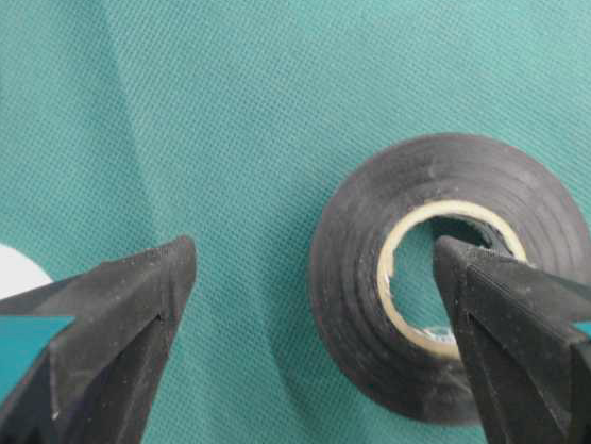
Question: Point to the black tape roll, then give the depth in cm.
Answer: (352, 273), 16.2 cm

